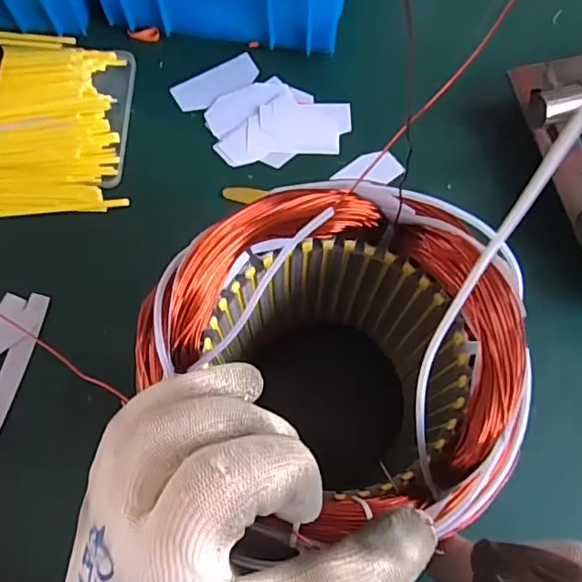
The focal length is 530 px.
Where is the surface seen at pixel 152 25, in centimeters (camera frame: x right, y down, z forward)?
(-11.2, -21.0, 44.7)

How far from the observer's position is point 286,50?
44.9 centimetres

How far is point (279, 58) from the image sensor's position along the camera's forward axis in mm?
447

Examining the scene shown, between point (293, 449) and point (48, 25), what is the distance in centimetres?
43.9

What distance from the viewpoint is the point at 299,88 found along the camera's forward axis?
0.437 m

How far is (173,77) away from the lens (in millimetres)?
443

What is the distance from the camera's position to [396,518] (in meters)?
0.154

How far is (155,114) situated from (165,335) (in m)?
0.292

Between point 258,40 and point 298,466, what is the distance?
0.390m

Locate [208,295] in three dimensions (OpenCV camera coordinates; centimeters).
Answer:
(-3.1, 0.3, 19.8)

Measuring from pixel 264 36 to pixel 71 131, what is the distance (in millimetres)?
166

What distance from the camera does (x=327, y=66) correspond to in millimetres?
444

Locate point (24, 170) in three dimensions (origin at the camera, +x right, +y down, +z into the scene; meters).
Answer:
(-0.193, -0.085, 0.392)

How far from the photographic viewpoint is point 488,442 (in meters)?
0.172

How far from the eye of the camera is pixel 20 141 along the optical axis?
39.4cm

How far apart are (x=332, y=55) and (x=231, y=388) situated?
1.179ft

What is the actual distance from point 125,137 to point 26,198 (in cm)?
8.6

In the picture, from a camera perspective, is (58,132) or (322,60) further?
(322,60)

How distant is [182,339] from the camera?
7.58 inches
